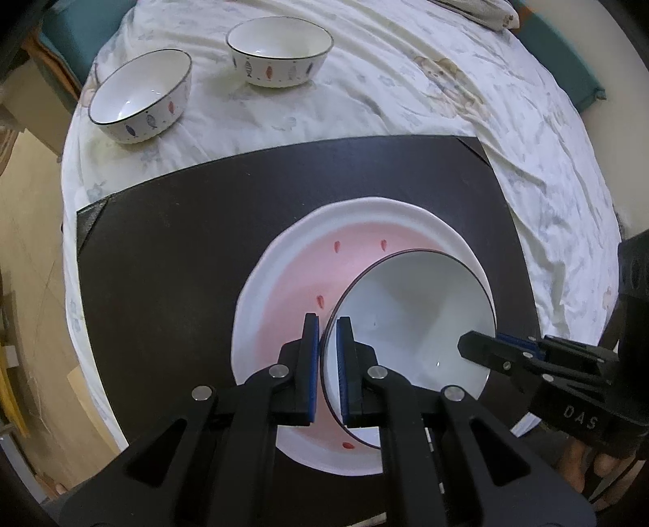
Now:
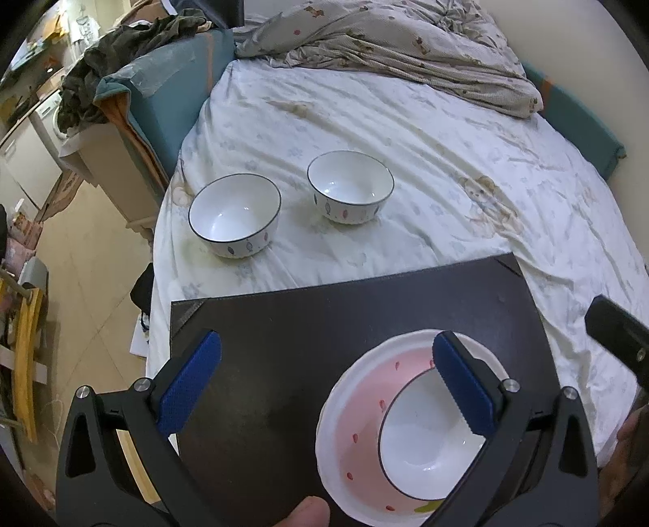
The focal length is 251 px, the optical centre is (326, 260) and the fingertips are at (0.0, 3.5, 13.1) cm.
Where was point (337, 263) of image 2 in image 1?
[259, 129]
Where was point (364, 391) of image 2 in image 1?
[295, 281]
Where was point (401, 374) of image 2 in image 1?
[344, 260]
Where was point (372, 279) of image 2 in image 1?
[303, 144]
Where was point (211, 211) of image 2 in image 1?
[116, 99]
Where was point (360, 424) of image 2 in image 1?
[293, 329]
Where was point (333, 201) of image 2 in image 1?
[253, 58]
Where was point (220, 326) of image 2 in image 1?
[123, 225]
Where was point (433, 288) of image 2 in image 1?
[381, 158]
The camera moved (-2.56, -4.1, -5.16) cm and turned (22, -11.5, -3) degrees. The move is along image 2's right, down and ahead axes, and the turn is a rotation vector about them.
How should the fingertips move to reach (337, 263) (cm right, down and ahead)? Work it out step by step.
In image 1: (259, 129)
Lens distortion: too large to triangulate
Depth by eye ≈ 29.8 cm
Right of the camera = (x - centre x) × depth / focal length = (337 - 326) × 29.8 / 251 = 1.3 cm
Down from the camera = (y - centre y) × depth / focal length = (263 - 260) × 29.8 / 251 = 0.4 cm
Offset = (right, down, depth) - fingertips = (1.3, 0.4, 29.8) - (0.0, 3.5, 13.1) = (1.3, -3.1, 16.7) cm
Between the fingers? no
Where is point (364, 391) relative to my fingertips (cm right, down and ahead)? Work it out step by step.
In image 1: (295, 281)
Lens distortion: too large to triangulate
Depth by eye ≈ 19.8 cm
Right of the camera ≈ 3.4 cm
Down from the camera ≈ 11.6 cm
Offset = (right, down, depth) - fingertips = (3.4, 11.6, 19.8) - (0.0, 3.5, 13.1) = (3.4, 8.1, 6.7) cm
Between the fingers? no
